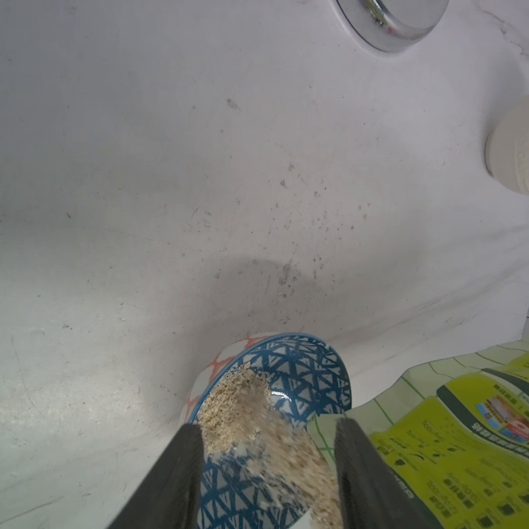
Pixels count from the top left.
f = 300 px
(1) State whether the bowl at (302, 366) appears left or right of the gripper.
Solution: Right
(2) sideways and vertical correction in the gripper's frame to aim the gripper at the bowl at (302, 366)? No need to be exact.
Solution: Right: 1 in, then down: 3 in
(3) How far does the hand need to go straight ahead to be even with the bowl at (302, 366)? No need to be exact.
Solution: 4 in
